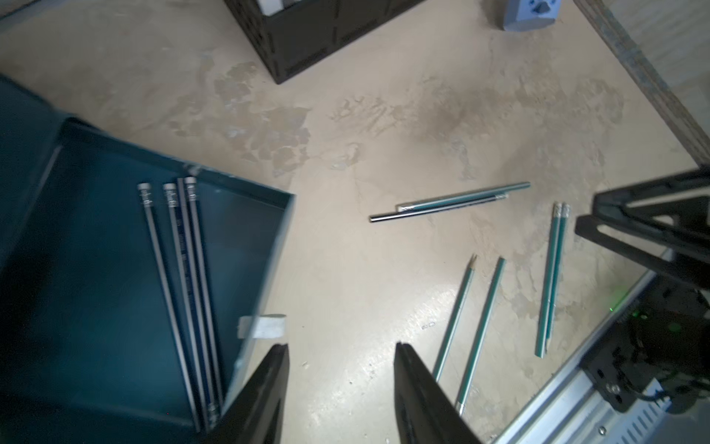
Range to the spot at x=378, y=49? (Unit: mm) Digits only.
325
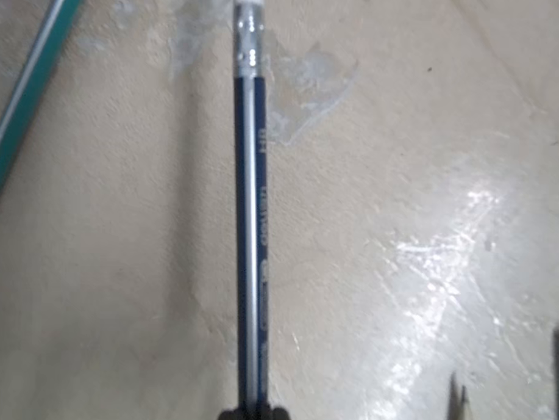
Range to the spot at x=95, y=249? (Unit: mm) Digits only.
123
